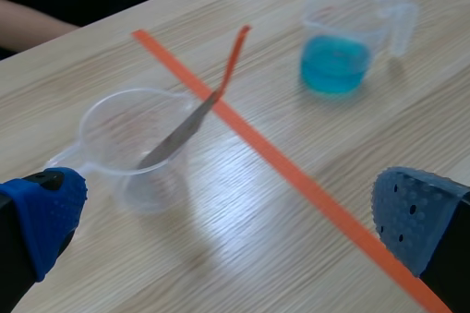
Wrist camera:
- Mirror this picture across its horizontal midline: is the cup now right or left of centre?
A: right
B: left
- B
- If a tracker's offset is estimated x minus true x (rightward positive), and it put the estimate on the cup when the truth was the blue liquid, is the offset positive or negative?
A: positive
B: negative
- B
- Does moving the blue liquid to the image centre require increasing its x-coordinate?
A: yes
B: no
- B
